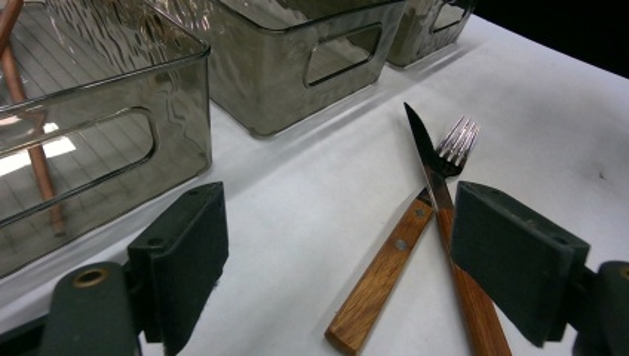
pixel (362,116) observed depth (inches): 10.4
farther one between pixel (192,116) and pixel (346,76): pixel (346,76)
measured depth of pixel (370,300) (inches): 5.9
distance from pixel (356,273) to pixel (370,300) (inches): 0.8
pixel (356,273) depth value (inches): 6.7
lens-to-pixel (611,206) distance (inches): 9.6
